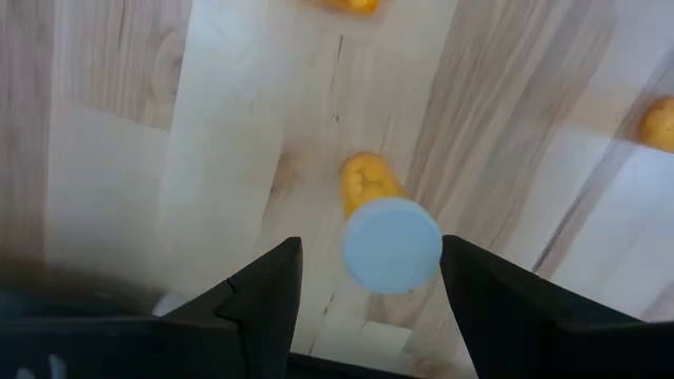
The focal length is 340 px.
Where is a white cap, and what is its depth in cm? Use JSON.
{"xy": [392, 233], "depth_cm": 8.5}
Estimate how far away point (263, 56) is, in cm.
12.7
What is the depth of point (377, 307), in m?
0.173
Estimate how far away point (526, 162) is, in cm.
15.1
